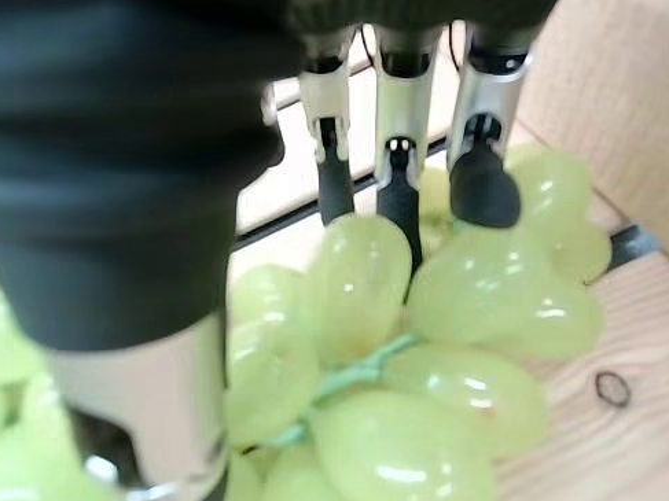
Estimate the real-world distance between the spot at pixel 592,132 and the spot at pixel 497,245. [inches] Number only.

3.7

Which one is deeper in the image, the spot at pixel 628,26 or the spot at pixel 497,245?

spot at pixel 628,26

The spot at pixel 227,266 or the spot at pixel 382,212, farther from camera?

spot at pixel 382,212

